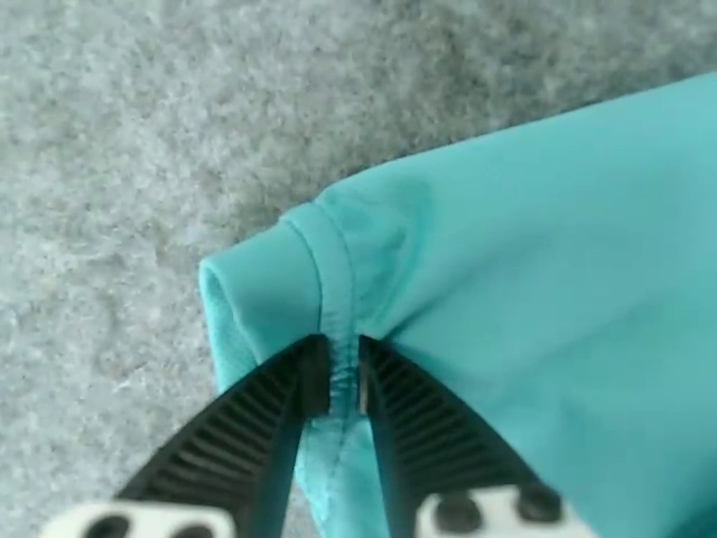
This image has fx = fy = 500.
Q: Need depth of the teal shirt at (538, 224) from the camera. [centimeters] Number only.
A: 11.5
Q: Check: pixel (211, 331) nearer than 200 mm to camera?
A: yep
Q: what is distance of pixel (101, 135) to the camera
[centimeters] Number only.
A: 11.7
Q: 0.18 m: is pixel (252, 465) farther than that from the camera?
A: nope
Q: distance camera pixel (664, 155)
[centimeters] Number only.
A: 11.1
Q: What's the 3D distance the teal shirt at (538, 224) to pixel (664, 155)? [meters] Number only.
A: 0.031
